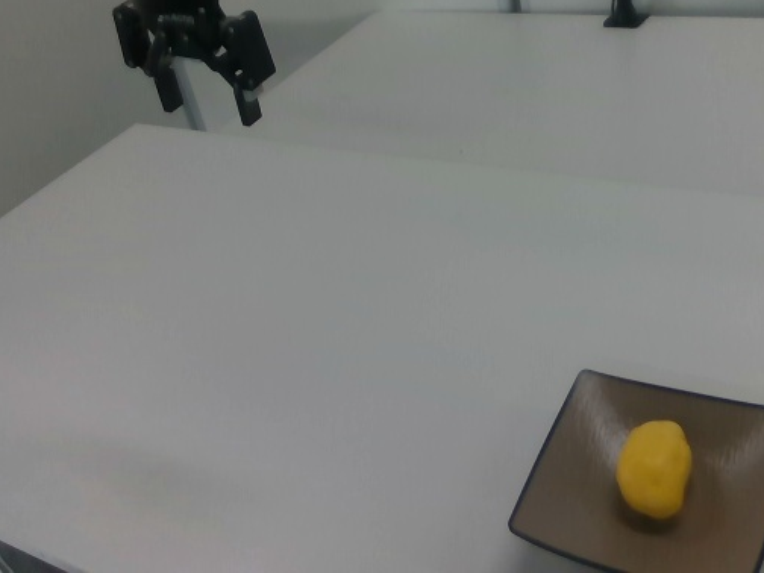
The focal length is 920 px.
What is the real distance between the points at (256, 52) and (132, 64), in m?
0.141
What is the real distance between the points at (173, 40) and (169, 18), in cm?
2.0
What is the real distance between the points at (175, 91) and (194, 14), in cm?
11.5
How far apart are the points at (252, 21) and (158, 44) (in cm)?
9.6
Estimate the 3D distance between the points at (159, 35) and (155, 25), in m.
0.014
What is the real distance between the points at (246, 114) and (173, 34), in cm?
9.3
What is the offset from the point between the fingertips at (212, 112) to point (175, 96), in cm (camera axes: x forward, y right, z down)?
1.3, -3.9, -1.7
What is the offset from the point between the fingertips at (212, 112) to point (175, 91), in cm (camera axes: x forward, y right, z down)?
1.2, -3.9, -2.1
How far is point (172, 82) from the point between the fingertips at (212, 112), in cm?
5.0
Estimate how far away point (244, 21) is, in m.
0.775
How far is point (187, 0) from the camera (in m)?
0.762
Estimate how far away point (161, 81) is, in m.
0.854
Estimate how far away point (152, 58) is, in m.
0.829
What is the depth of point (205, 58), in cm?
79.8
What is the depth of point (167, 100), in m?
0.866
